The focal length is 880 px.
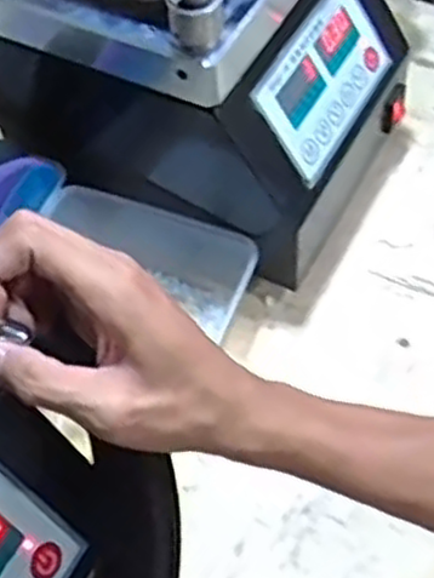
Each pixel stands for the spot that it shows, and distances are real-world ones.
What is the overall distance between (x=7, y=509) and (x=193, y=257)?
0.288 metres

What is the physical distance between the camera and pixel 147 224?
2.303 feet

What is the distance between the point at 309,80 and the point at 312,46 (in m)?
0.025

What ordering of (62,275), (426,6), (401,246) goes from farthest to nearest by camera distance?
(426,6) → (401,246) → (62,275)

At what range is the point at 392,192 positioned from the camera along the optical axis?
76.6 cm

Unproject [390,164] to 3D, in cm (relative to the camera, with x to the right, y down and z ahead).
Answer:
(15.7, -11.4, 79.0)

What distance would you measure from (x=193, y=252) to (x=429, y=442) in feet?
1.065

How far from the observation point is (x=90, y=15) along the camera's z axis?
56.9cm

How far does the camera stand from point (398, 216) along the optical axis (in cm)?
75.0

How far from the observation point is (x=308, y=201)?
0.639 metres

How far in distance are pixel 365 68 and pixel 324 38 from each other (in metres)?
0.049

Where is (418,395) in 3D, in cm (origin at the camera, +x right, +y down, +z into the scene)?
(15.2, 7.9, 68.5)

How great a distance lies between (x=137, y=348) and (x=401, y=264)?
1.329 ft

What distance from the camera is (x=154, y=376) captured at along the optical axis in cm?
37.7

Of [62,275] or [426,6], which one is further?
[426,6]

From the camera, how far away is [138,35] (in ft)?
1.821

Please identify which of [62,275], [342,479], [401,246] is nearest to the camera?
[62,275]

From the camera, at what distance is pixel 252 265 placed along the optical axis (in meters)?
0.669

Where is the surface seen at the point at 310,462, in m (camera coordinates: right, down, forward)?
(0.042, 0.076, 0.406)

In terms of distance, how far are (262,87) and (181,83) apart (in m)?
0.067

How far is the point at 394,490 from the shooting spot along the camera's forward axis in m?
0.412
